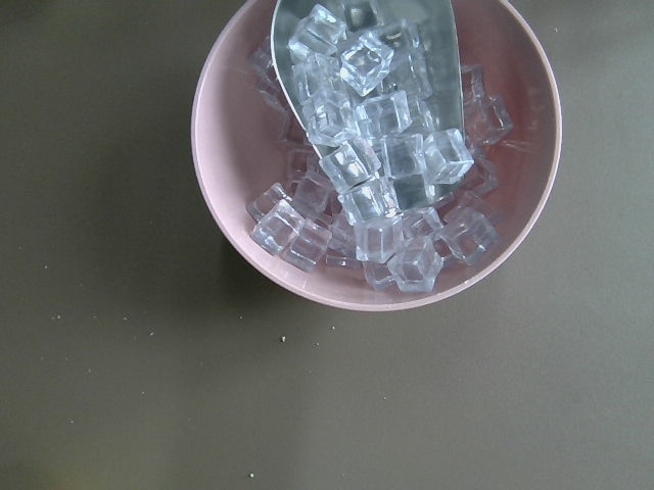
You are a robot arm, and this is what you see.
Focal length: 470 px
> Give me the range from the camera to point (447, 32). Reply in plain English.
Around 25.6 centimetres.
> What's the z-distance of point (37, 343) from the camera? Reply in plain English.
35.5 centimetres or so.
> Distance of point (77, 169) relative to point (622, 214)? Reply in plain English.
Around 40.6 centimetres.
